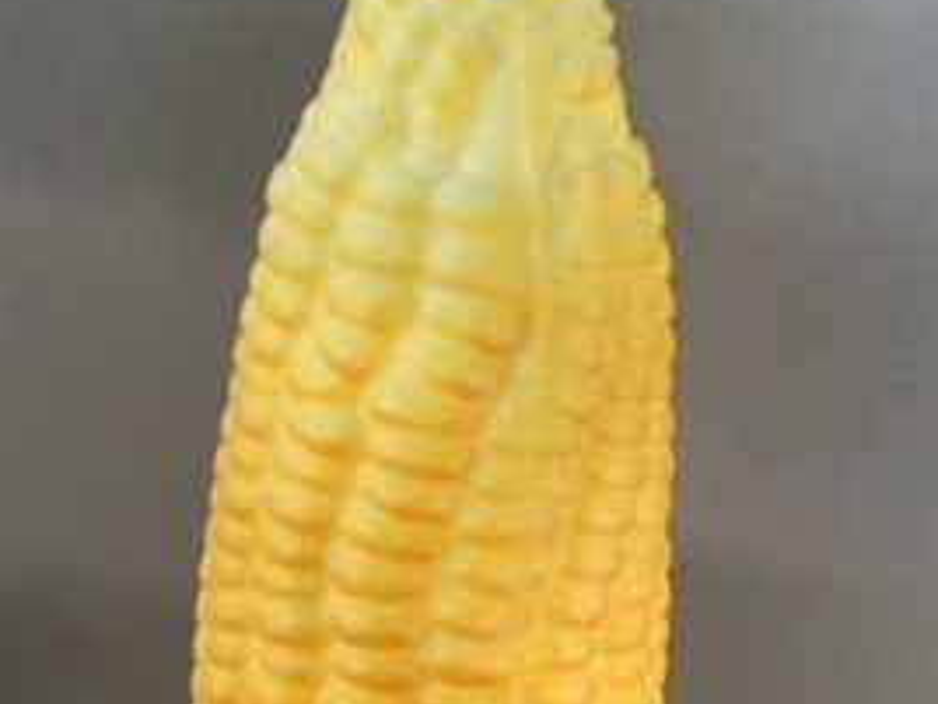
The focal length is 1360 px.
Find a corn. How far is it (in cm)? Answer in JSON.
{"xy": [432, 618], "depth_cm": 11.2}
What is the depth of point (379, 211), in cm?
10.7
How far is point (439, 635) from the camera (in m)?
0.112
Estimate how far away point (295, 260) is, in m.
0.112
